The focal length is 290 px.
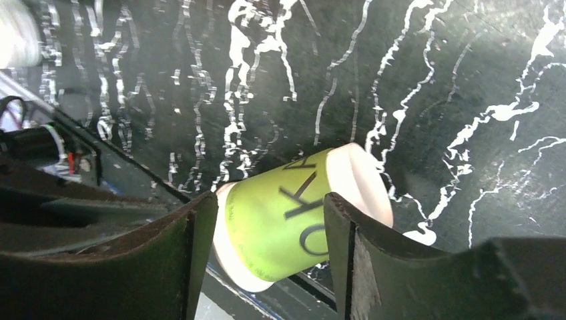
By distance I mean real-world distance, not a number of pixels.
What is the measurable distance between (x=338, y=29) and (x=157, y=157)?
0.839 feet

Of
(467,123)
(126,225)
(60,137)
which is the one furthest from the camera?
(60,137)

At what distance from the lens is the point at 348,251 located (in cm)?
9.4

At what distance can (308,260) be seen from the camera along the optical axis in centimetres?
18.5

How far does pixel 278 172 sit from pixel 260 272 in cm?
6.8

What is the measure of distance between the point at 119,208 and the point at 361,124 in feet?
0.640

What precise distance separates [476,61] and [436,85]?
0.024m

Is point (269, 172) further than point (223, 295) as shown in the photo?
No

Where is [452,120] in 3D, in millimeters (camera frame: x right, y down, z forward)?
(105, -27, 179)

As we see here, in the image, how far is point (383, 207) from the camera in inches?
7.31

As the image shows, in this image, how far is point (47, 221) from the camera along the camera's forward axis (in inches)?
8.13

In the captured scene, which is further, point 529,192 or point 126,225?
point 126,225

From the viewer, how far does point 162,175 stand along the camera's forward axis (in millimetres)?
354

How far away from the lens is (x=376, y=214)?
0.179 metres

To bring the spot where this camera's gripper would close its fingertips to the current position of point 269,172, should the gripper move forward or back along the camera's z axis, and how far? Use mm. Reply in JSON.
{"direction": "forward", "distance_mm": 54}

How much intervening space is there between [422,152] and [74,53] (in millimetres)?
425

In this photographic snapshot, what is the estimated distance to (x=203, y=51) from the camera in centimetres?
26.1

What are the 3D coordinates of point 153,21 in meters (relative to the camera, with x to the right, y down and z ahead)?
(-0.127, -0.139, 0.281)

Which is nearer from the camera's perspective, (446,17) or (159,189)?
(446,17)

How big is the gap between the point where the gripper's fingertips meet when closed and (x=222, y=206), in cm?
6.6

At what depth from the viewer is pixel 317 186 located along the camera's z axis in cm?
17.2

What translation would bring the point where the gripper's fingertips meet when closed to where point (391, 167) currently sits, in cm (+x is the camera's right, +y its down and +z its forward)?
(8.5, -1.5, 5.8)

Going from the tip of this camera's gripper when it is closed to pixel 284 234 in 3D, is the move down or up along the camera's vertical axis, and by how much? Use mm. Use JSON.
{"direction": "down", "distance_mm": 27}

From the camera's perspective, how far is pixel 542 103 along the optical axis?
155 millimetres

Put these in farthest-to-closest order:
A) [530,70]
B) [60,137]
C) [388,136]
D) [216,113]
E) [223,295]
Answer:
1. [60,137]
2. [223,295]
3. [216,113]
4. [388,136]
5. [530,70]

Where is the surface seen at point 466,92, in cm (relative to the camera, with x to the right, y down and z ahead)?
(10.9, -4.2, 17.1)

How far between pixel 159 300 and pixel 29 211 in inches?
7.43
